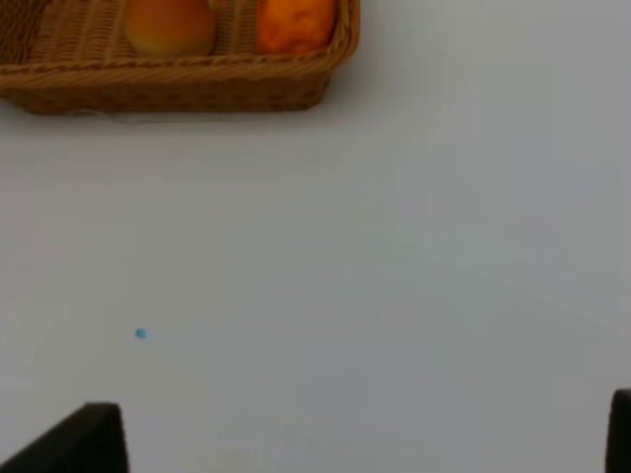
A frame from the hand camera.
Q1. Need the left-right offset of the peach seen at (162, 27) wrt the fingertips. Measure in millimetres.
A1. Left: 133 millimeters

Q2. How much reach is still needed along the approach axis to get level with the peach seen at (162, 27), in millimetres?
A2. 400 millimeters

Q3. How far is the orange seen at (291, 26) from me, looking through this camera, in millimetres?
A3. 444 millimeters

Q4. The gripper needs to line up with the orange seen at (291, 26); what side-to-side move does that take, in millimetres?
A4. Left: 38 millimeters

